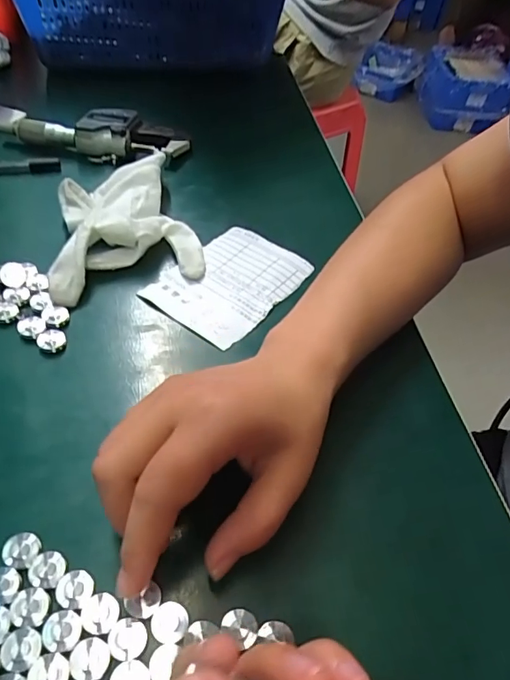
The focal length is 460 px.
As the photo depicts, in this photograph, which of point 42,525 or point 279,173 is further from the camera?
point 279,173

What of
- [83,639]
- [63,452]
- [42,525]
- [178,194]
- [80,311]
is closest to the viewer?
[83,639]

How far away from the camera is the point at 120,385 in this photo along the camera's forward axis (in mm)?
256

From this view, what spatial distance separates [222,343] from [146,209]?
0.396 ft

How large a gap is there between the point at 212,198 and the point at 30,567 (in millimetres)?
307

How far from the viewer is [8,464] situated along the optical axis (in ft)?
0.717

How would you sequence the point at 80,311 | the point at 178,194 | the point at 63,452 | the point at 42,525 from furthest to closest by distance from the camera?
the point at 178,194
the point at 80,311
the point at 63,452
the point at 42,525

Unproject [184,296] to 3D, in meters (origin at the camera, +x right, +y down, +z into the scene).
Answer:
(-0.049, -0.026, 0.311)

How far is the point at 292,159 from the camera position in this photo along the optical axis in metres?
0.467

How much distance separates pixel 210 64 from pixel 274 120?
12.0cm

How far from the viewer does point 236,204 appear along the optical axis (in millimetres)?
396

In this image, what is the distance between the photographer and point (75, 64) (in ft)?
1.740

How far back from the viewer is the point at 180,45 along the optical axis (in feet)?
1.746

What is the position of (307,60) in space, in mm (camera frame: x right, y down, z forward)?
(125, -693, 1279)

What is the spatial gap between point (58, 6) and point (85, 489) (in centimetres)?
49.1

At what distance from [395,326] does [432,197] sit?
0.086 m

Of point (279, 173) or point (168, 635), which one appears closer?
point (168, 635)

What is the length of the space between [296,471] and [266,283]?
0.533ft

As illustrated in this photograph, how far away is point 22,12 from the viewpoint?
48.0 centimetres

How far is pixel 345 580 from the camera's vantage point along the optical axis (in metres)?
0.198

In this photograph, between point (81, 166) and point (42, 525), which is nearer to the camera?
point (42, 525)

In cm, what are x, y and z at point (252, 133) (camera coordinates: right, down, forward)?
(-0.5, -20.3, 49.9)

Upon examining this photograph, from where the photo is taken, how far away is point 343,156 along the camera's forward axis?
160.3cm
